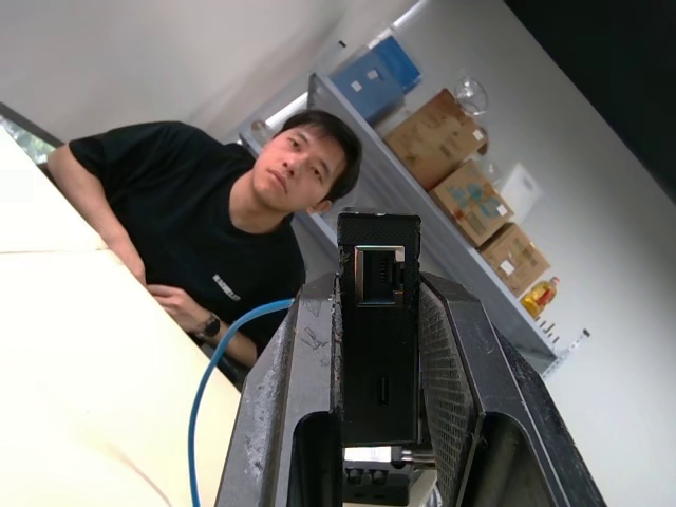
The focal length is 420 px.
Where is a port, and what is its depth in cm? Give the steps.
Pixel: (378, 264)
Endpoints: (379, 246), (379, 305)
Apparent size = 305 - 246 = 59 px
Actual size ≈ 1.4 cm
Depth = focal length · actual size / apparent size = 420 · 1.4 / 59 = 10.0 cm
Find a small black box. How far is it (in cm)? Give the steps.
Pixel: (378, 243)
Endpoints: (379, 213), (379, 444)
Apparent size = 444 - 213 = 231 px
Actual size ≈ 5.7 cm
Depth = focal length · actual size / apparent size = 420 · 5.7 / 231 = 10.4 cm
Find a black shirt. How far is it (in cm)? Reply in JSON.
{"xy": [167, 176], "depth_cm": 84.6}
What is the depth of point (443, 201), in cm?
140.2
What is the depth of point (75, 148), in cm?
79.6
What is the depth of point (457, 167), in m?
1.448
